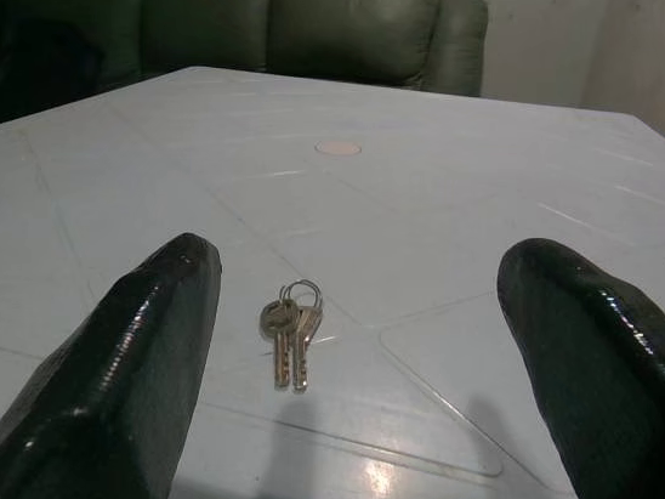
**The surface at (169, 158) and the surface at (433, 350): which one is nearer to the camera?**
surface at (433, 350)

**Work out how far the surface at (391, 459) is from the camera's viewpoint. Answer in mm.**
183

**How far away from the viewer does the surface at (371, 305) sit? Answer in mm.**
262

